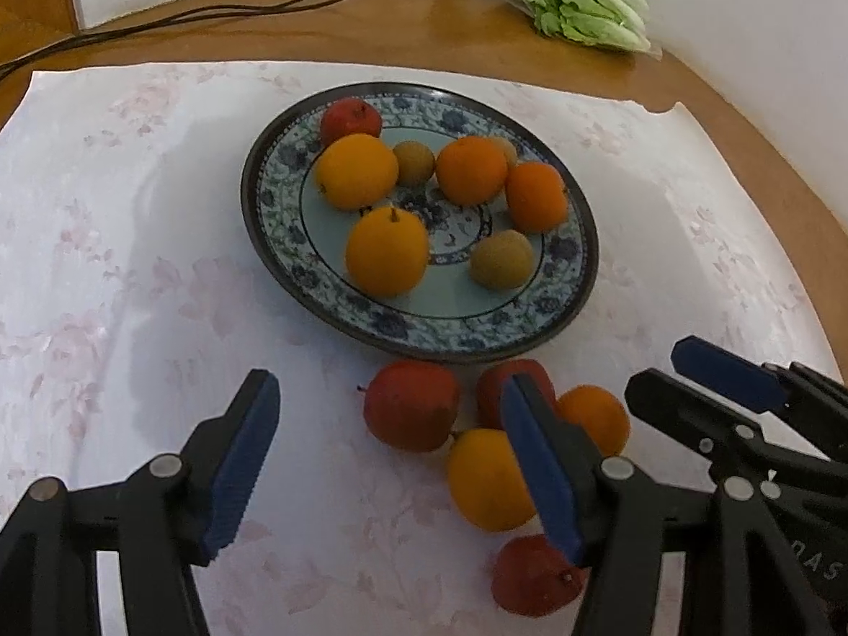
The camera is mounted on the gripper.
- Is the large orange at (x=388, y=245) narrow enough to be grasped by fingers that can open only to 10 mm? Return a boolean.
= False
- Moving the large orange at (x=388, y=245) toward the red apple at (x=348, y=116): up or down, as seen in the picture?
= up
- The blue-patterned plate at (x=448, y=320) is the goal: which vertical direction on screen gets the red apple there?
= down
